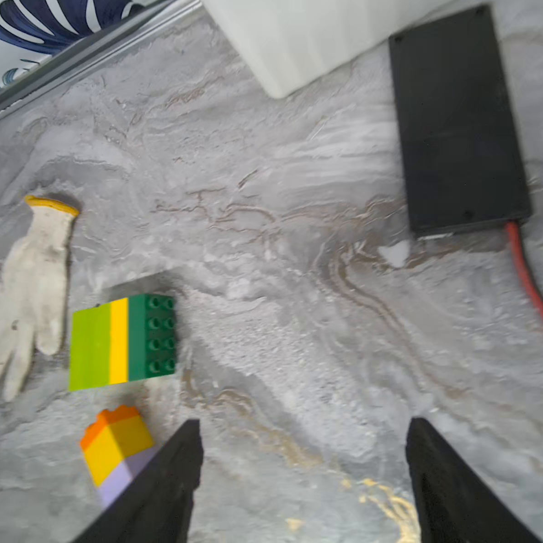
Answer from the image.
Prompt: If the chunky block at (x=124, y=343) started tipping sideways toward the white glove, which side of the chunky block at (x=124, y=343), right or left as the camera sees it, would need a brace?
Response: left

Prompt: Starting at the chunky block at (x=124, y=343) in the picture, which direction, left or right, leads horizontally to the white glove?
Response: left

